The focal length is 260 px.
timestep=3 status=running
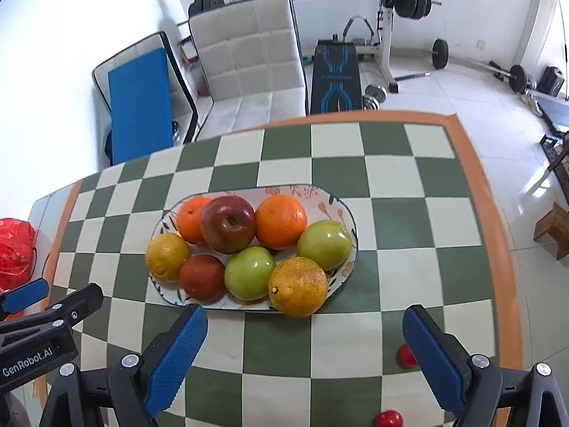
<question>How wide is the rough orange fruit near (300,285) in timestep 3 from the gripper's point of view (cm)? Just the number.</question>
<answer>5.5</answer>
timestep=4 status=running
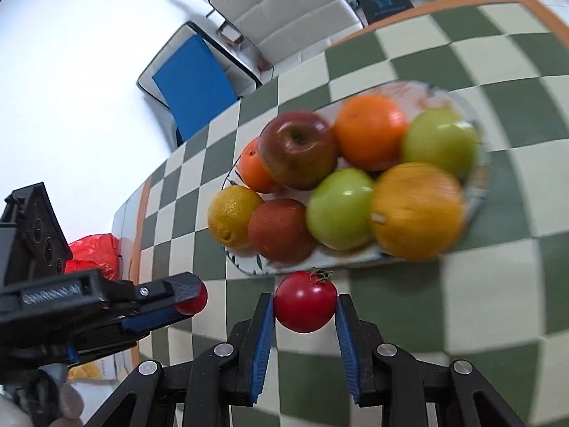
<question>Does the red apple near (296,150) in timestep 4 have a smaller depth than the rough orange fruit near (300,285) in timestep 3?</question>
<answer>Yes</answer>
